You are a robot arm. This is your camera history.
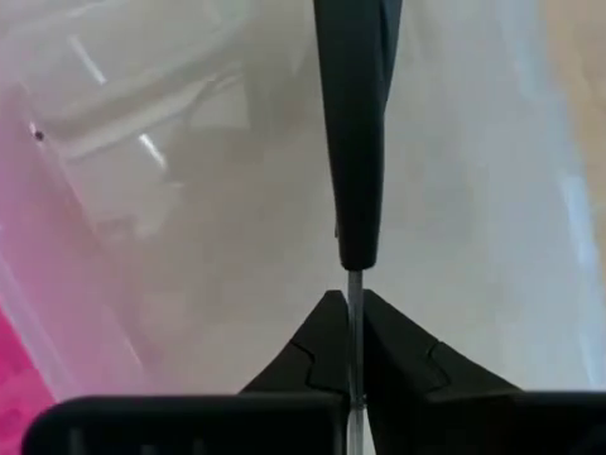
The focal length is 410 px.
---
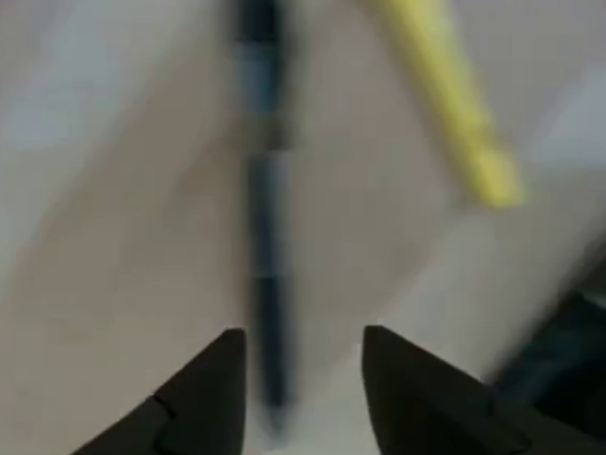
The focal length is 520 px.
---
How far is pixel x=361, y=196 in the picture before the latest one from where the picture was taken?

67 mm

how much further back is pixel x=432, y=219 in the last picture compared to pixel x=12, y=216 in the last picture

27 mm

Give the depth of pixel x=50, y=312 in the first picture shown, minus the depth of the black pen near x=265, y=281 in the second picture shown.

-35 mm

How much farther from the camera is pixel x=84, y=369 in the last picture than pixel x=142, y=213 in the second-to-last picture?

30 mm

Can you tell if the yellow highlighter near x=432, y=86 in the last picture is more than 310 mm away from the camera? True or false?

false

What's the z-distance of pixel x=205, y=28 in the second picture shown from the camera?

127 mm

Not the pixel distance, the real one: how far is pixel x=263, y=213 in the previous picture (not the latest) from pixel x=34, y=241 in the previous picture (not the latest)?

62 mm

